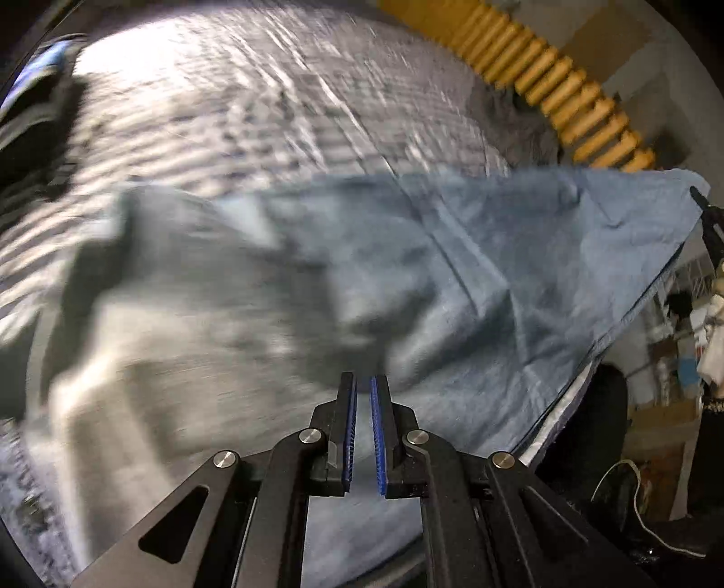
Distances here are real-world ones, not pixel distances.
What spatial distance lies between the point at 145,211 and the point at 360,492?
9.42 inches

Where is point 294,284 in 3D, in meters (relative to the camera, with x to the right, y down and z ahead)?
(-0.044, -0.014, 0.173)

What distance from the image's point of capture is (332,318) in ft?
0.573

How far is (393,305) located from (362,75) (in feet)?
1.163

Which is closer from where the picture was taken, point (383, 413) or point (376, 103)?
point (383, 413)

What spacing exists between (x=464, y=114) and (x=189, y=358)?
0.515 m

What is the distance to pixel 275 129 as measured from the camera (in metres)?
0.207

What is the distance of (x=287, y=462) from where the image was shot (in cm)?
6.3

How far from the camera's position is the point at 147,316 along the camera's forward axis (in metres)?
0.129

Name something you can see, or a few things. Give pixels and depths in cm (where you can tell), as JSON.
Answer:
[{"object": "bed", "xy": [272, 91], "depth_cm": 22.4}, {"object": "yellow headboard", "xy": [543, 77]}]

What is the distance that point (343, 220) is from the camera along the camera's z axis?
0.672 feet

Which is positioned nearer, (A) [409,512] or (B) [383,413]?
(B) [383,413]

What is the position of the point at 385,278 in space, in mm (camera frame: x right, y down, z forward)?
(16, -20, 198)

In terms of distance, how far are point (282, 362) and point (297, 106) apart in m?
0.253

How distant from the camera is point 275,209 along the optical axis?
184mm

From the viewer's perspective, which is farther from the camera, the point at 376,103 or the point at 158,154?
the point at 376,103

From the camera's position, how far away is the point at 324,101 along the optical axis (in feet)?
0.802

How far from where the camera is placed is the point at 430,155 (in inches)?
10.84
